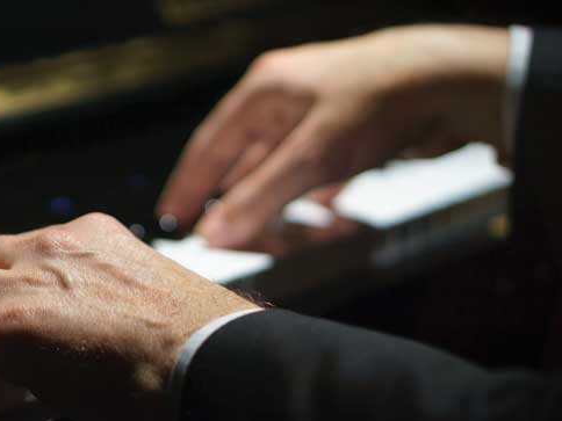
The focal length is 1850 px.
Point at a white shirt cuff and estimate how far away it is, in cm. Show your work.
Position in the image: (516, 79)
Endpoints: (508, 152), (523, 27)
Size in pixels = √((523 - 508)² + (152 - 27)²) = 126 px
Actual size ≈ 6.5 cm
Distance = focal length × actual size / size in pixels = 1850 × 6.5 / 126 = 95.4 cm
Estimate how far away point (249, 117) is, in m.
0.921
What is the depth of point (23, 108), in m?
0.922
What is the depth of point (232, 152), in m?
0.921
